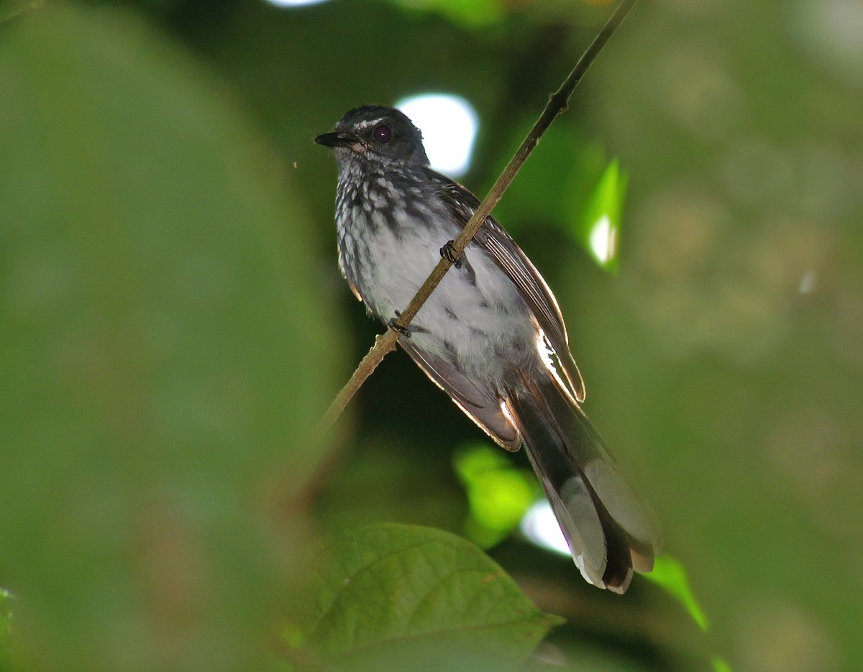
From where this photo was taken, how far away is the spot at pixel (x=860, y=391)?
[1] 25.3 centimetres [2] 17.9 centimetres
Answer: 2
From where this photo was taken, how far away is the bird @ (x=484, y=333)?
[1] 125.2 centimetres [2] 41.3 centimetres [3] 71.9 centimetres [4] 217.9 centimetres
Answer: 2
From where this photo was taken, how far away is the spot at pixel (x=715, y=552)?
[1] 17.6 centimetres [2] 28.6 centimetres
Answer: 1
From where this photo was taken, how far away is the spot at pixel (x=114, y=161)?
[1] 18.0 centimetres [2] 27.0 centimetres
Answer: 1
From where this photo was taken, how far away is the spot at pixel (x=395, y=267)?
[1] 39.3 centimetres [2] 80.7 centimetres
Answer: 1
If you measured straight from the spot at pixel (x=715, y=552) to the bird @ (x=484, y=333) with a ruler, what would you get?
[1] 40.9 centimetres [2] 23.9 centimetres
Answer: 2
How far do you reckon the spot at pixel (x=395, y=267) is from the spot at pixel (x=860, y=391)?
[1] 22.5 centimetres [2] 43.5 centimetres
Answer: 1
